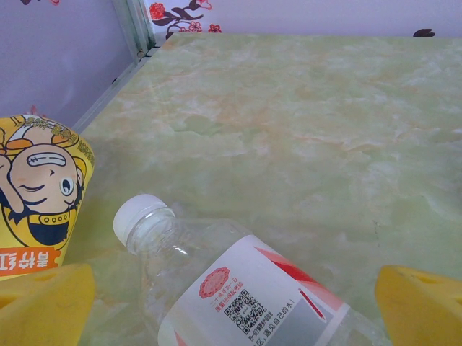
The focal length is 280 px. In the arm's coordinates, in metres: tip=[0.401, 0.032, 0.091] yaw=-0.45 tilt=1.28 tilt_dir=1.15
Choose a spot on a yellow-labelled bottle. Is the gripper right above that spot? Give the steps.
Yellow-labelled bottle: at (40, 194)
Where the gripper would land: (237, 281)
Error right in the image ≈ -0.105 m
Error up in the image ≈ 0.048 m
Image right, in the arm's axes = (cos(yaw), sin(yaw)) = (cos(-0.45), sin(-0.45)) = (0.900, -0.435)
Image up, in the arm's axes = (-sin(yaw), cos(yaw)) = (0.435, 0.900)
Move = error right * image right + error up * image up = -0.105 * (0.900, -0.435) + 0.048 * (0.435, 0.900) = (-0.074, 0.089) m
New position = tip + move = (0.401, 0.032) + (-0.074, 0.089) = (0.327, 0.121) m
Distance to move = sqrt((-0.074)^2 + 0.089^2) = 0.116 m
Lined up (within 0.02 m)? 0.116 >= 0.02, so no
